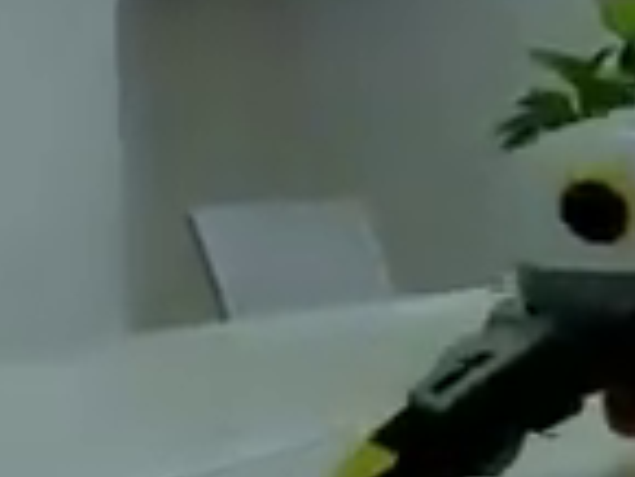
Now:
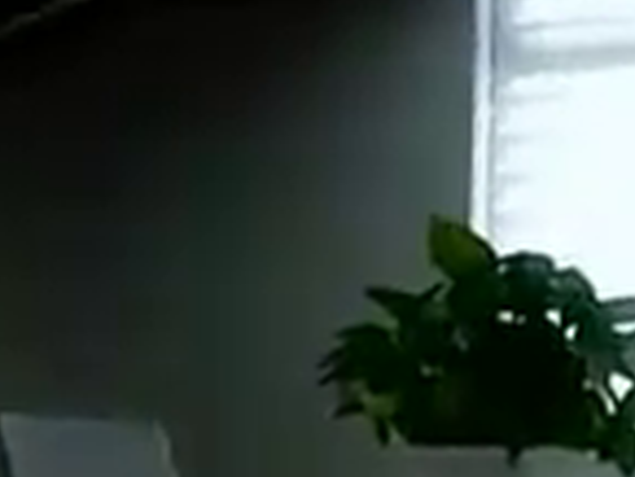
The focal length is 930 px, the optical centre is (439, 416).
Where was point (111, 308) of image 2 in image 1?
[308, 100]
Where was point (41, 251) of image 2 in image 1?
[232, 54]
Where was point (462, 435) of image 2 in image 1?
hidden
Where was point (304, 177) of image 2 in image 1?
out of view
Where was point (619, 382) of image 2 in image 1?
out of view
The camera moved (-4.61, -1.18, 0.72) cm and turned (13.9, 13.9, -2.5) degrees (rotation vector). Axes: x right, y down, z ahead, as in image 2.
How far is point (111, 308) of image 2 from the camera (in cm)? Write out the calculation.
Same point in image 1: (308, 100)
Lens distortion: too large to triangulate
Estimated depth ≈ 304.6 cm
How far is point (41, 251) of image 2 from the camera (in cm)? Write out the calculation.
Same point in image 1: (232, 54)
Lens distortion: too large to triangulate
Estimated depth ≈ 319.3 cm
